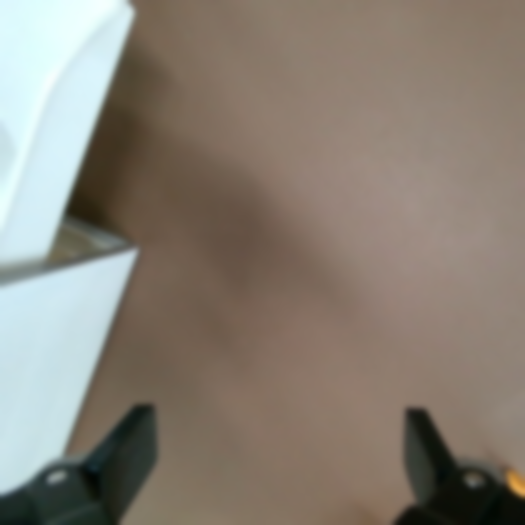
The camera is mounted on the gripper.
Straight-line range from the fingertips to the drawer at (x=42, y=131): 23.7 cm.
